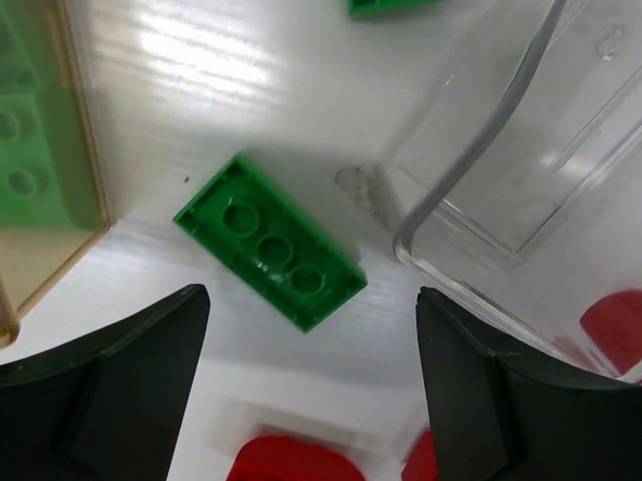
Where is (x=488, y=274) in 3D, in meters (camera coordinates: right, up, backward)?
(0.066, -0.013, -0.166)

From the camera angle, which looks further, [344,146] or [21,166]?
[344,146]

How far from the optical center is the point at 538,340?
0.590ft

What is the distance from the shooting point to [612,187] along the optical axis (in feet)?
0.504

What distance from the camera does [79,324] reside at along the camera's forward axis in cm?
17.1

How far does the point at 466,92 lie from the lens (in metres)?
0.139

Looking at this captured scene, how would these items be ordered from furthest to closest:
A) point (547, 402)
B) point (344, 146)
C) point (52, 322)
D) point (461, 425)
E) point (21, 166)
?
point (52, 322) > point (344, 146) > point (21, 166) > point (461, 425) > point (547, 402)

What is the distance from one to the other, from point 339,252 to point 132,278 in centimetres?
8.1

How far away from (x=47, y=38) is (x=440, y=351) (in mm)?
142

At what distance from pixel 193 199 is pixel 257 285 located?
37mm

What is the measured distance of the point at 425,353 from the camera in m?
0.130

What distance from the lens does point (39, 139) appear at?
0.120m

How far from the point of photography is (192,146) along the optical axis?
5.68 inches

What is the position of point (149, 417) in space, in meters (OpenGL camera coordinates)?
(-0.042, -0.043, -0.102)

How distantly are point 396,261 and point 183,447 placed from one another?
13.6 centimetres

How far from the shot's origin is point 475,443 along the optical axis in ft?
0.275

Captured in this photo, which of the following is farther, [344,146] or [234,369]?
[234,369]
